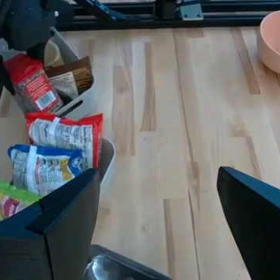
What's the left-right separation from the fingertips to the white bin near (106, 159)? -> 6.4 cm left.
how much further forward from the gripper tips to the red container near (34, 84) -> 27.1 cm.
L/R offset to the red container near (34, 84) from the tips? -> 16.4 cm left.
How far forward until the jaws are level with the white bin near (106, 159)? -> 26.7 cm.
